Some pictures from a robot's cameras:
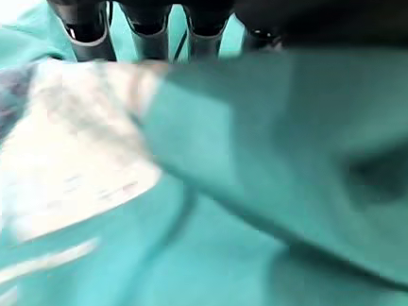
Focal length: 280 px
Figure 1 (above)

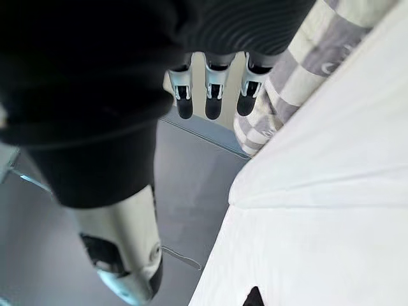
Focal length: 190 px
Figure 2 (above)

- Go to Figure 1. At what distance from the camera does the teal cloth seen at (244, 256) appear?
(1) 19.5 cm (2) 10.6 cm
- (2)
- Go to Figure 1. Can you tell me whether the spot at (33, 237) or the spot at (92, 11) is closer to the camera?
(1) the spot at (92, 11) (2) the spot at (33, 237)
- (1)
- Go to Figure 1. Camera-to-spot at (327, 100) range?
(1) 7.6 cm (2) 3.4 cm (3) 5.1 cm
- (1)
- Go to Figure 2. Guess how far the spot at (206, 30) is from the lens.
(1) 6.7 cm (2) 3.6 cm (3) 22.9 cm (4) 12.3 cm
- (1)
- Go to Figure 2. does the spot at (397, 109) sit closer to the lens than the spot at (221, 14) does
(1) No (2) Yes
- (1)
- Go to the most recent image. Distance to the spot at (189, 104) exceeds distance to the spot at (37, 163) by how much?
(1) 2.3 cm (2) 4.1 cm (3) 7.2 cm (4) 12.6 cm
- (4)
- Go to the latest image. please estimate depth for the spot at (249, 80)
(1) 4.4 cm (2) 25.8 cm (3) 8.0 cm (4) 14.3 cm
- (4)
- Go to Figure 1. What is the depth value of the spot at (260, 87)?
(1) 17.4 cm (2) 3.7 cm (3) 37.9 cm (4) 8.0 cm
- (4)
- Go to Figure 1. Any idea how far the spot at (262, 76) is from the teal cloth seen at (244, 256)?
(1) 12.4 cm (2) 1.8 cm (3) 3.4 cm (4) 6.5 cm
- (4)
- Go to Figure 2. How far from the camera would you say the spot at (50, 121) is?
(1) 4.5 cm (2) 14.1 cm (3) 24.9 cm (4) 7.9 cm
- (1)
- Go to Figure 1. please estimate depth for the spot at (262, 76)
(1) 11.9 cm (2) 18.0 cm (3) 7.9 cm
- (3)
